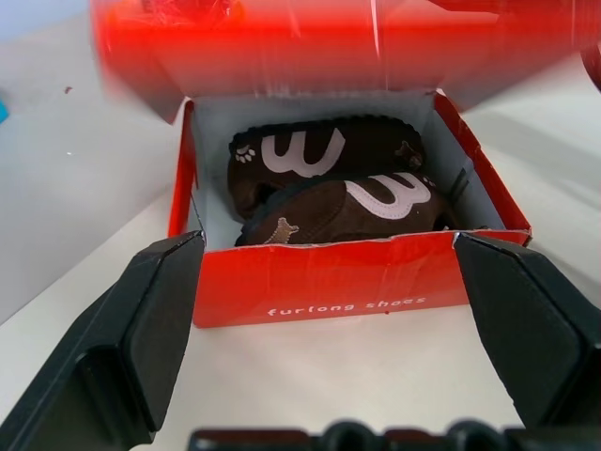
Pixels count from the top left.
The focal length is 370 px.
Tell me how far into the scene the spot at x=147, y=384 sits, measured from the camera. Roughly 66 mm.
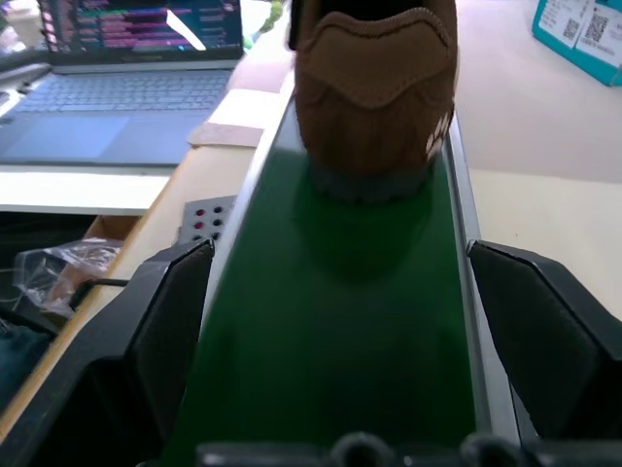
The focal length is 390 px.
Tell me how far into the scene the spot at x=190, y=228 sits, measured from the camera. Roughly 203 mm.
